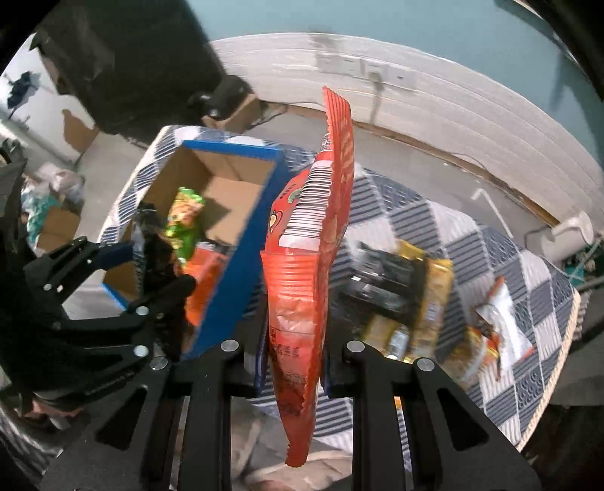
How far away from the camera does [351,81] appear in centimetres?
66.5

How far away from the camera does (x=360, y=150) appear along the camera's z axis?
0.829 m

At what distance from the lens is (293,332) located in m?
0.080

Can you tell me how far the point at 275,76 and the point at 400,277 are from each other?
0.948m

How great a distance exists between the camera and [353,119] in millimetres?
842

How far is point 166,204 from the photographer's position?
1.306 ft

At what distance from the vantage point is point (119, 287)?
33.3 cm

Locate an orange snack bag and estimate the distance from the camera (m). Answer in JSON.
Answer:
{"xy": [302, 272], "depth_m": 0.077}

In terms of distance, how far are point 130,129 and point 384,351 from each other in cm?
121.1

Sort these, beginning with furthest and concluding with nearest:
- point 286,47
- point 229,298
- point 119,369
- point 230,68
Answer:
1. point 230,68
2. point 286,47
3. point 229,298
4. point 119,369

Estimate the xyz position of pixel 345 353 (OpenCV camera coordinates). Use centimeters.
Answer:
(1.9, 3.8, 7.5)

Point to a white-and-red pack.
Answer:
(502, 325)

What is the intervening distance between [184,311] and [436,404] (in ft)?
0.498

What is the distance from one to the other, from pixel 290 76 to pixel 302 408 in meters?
1.023

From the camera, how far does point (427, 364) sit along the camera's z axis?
6.2 centimetres

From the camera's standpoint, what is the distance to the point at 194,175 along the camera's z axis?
43.7 cm

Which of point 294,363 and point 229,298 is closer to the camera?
point 294,363

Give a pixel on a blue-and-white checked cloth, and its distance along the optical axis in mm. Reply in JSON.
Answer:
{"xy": [490, 257], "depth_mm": 277}

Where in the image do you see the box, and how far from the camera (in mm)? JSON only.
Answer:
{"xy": [241, 242], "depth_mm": 273}

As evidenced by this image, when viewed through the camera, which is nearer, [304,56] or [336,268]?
[336,268]

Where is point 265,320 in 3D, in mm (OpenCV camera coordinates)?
(-11, 32, 94)
